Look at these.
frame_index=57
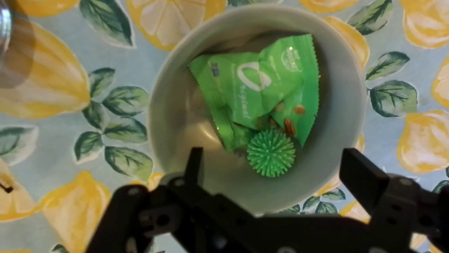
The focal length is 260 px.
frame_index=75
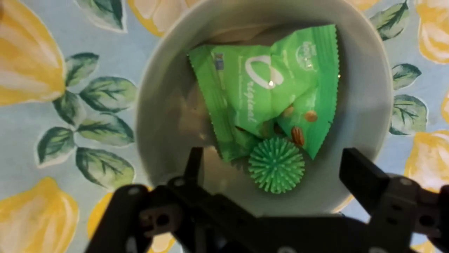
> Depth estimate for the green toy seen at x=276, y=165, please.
about 6.7 inches
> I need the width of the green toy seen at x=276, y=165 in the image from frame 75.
about 1.5 inches
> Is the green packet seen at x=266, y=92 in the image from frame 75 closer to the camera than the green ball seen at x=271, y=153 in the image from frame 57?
yes
